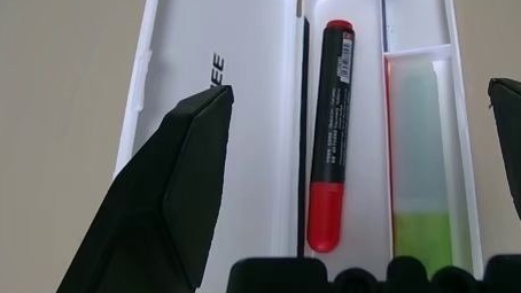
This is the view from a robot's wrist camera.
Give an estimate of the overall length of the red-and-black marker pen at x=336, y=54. 0.125 meters
